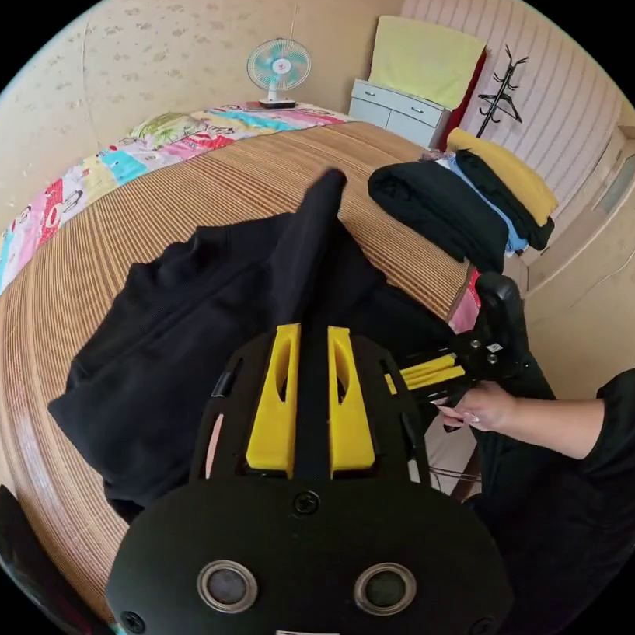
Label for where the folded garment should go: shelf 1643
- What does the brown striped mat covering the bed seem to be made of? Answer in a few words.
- Woven straw or bamboo
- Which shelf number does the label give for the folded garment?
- The folded garment should go on shelf 1643.
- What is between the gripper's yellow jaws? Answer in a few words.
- Part of a black garment
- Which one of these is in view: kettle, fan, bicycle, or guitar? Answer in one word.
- Fan
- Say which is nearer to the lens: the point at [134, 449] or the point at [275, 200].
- The point at [134, 449]
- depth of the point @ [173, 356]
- About 23.1 centimeters
